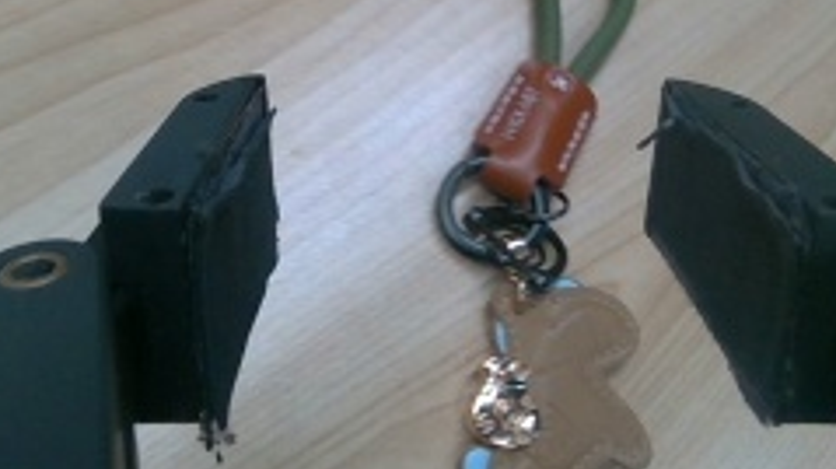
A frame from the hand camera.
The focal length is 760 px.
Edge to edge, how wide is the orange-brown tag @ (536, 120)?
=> approximately 2.4 centimeters
